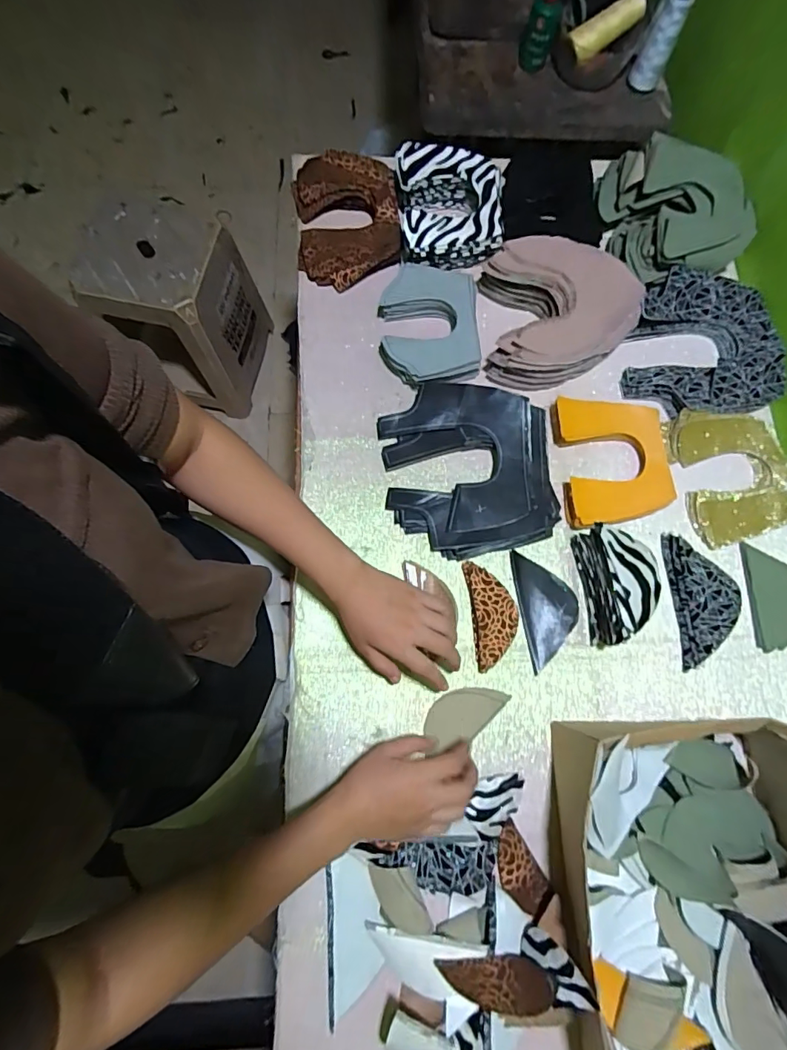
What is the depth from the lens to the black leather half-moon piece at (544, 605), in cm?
53.7
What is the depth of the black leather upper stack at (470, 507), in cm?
56.4
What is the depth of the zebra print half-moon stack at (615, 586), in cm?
51.4
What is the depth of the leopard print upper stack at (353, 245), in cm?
64.5
